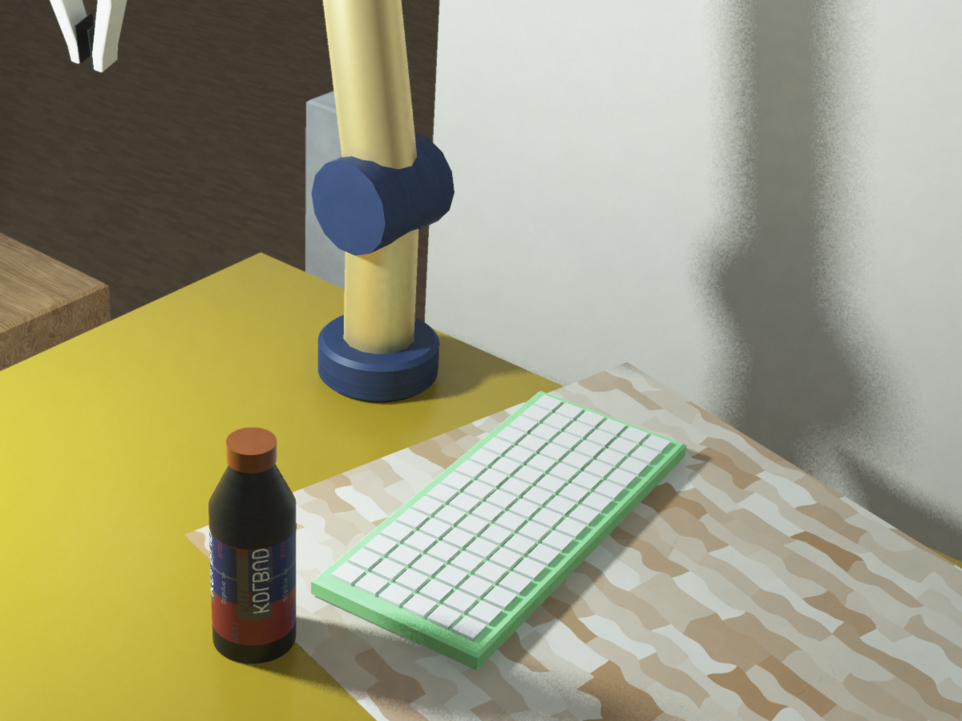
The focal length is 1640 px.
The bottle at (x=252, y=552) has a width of 2.1 inches.
